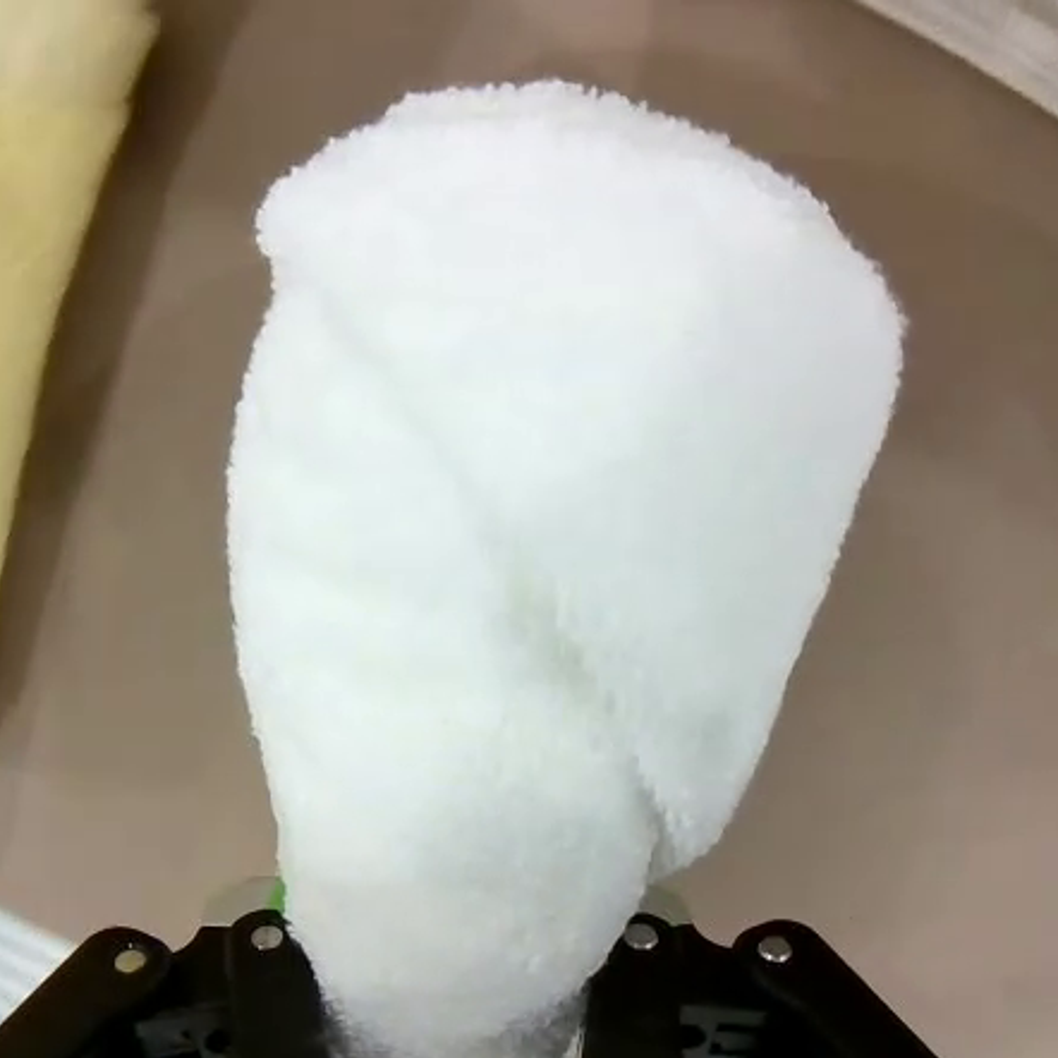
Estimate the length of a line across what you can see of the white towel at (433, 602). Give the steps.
Physical size ≈ 6.7 cm
Edges: (232, 579), (802, 645)
Size in the image = √((802 − 232)² + (645 − 579)²) = 574 px
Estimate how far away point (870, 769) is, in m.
0.20
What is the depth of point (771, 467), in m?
0.09
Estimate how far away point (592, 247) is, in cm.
7.8
